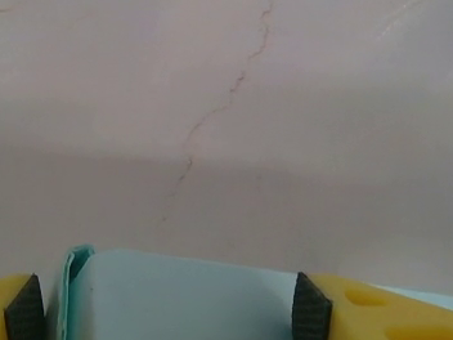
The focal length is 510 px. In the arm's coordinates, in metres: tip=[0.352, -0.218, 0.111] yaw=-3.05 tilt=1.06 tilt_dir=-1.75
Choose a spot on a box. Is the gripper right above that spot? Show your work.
Box: at (184, 308)
Going straight down, the gripper lands at: (168, 301)
Offset right in the picture ≈ -0.002 m
Offset up in the picture ≈ -0.004 m
Picture right, in the arm's axes = (cos(yaw), sin(yaw)) = (cos(-3.05), sin(-3.05)) = (-0.996, -0.091)
Picture up, in the arm's axes = (-sin(yaw), cos(yaw)) = (0.091, -0.996)
Move = offset right · picture right + offset up · picture up = -0.002 · (-0.996, -0.091) + (-0.004) · (0.091, -0.996) = (0.002, 0.004) m
New position = tip + move = (0.352, -0.218) + (0.002, 0.004) = (0.354, -0.214) m
Distance to move = √(0.002² + 0.004²) = 0.004 m
Lined up (within 0.02 m)? 0.004 < 0.02, so yes
